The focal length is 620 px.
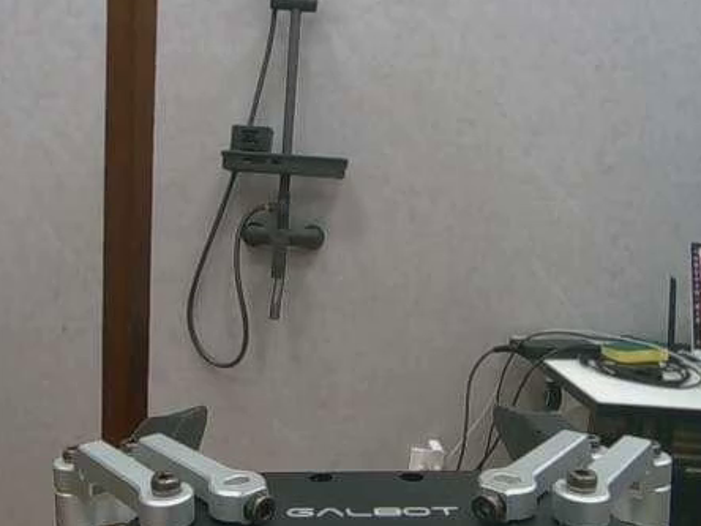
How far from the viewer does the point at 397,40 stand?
1452 millimetres

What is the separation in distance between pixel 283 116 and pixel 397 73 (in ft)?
0.93

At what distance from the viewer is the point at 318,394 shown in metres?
1.53

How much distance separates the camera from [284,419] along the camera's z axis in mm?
1530

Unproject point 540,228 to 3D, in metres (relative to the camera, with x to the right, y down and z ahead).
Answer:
(0.452, -0.082, 1.508)

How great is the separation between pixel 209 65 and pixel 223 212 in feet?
1.12

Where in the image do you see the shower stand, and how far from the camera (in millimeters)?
(292, 86), 1396 millimeters

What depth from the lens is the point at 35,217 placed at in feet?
4.79

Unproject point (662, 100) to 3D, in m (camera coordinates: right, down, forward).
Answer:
(0.727, -0.380, 1.488)

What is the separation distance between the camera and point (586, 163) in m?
1.50

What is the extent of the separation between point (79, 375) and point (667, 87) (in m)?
1.56

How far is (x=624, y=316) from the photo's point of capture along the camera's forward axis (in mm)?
1537

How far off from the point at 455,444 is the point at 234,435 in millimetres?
550

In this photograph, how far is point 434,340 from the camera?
1525 millimetres

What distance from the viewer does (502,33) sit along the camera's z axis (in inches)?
57.46
